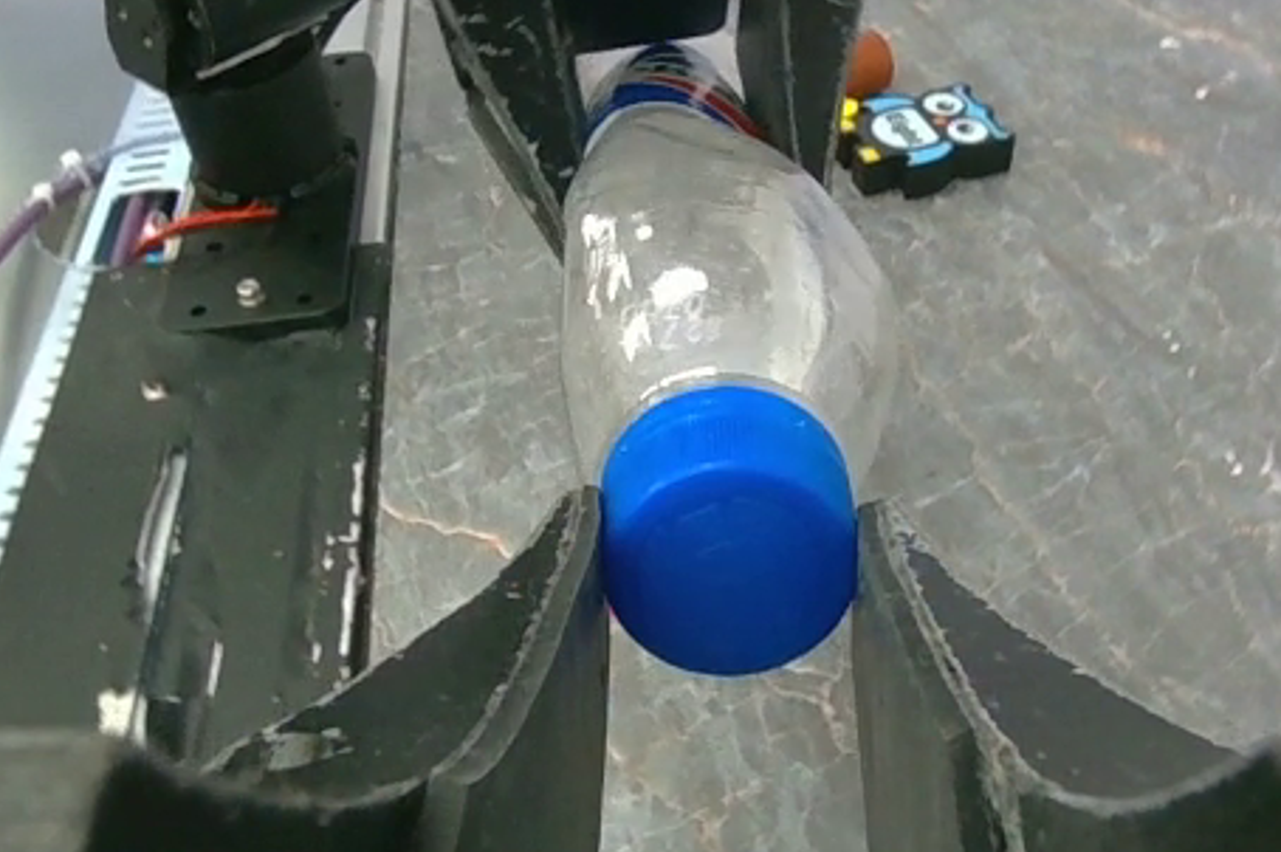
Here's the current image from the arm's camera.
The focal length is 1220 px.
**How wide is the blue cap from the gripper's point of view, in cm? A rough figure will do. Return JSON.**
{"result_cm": 3}

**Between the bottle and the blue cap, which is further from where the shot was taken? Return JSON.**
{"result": "bottle"}

